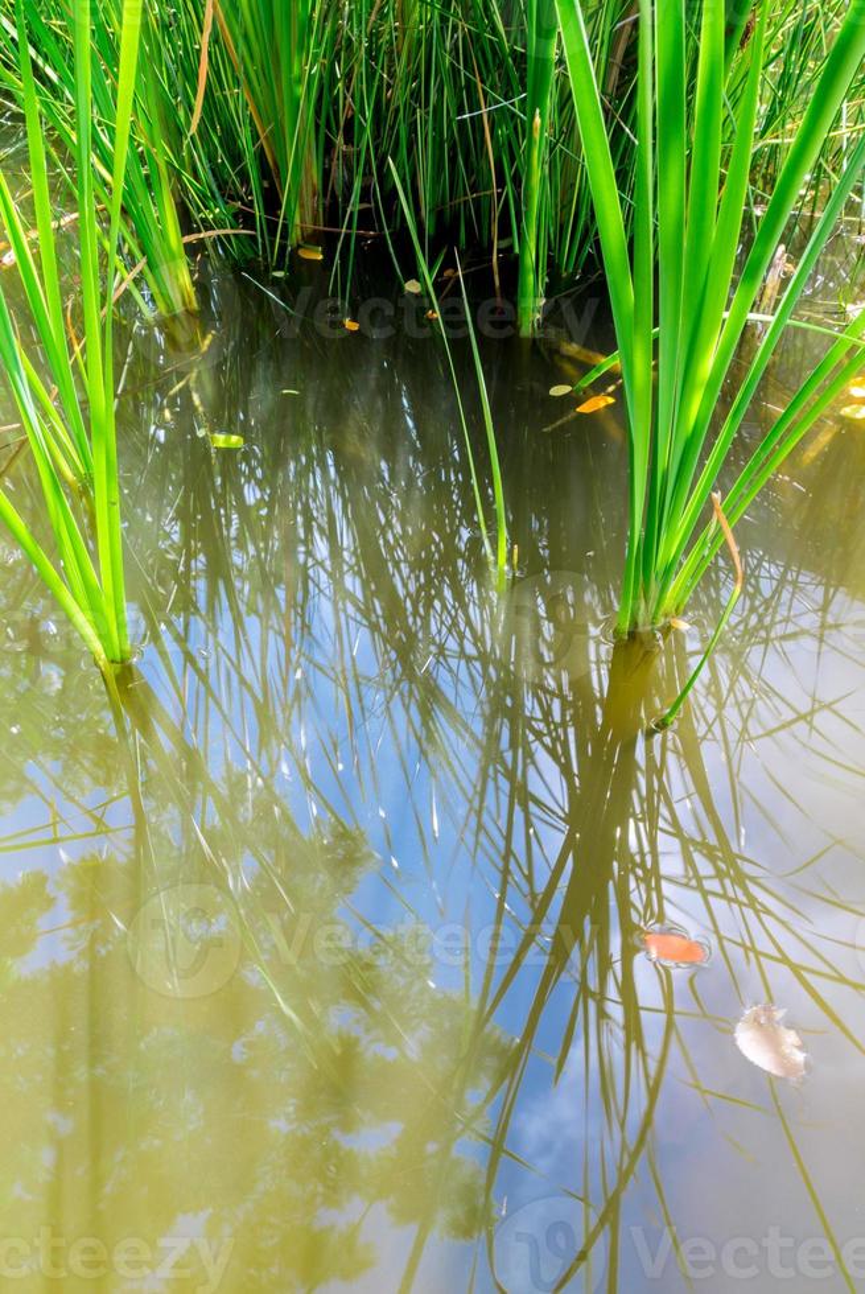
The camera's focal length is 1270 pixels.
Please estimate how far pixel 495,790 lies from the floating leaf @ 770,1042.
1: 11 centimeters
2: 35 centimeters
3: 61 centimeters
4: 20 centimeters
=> 2
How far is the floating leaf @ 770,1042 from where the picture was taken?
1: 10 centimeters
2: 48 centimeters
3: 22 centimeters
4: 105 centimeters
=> 4
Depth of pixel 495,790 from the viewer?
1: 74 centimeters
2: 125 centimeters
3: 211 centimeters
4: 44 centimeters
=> 2
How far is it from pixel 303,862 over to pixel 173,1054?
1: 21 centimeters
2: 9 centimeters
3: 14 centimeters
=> 1
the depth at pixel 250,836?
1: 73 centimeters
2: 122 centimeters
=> 2
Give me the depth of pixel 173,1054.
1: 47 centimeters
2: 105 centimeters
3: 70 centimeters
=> 2
